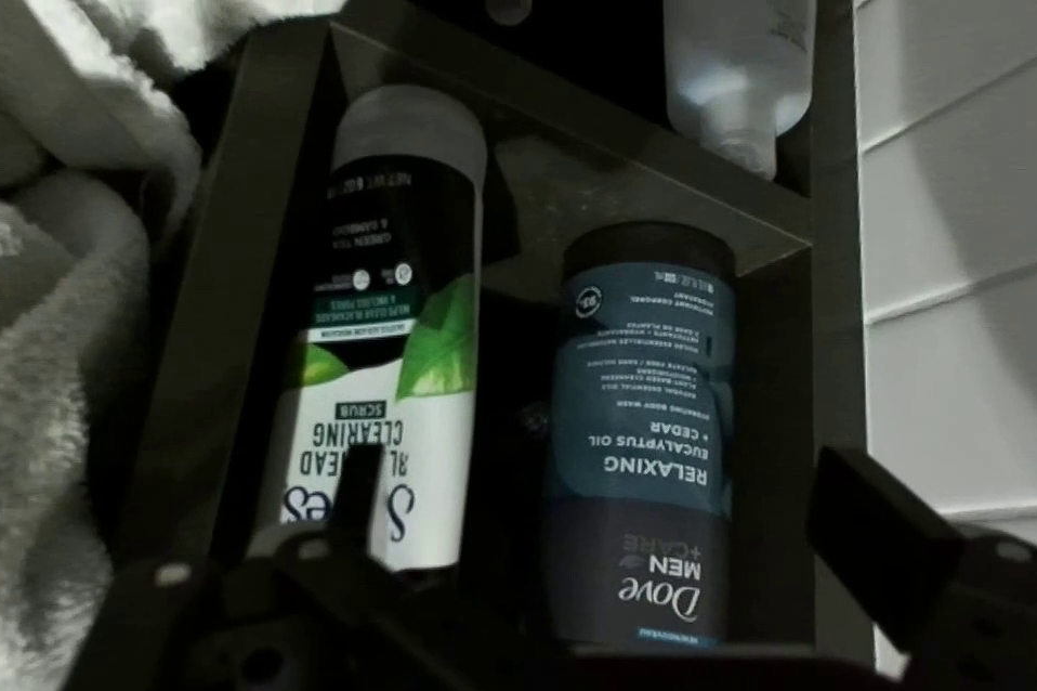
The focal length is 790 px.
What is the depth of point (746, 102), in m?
0.28
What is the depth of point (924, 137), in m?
0.27
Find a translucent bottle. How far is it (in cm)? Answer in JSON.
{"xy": [740, 41], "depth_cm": 28.0}
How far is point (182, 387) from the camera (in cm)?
17.6
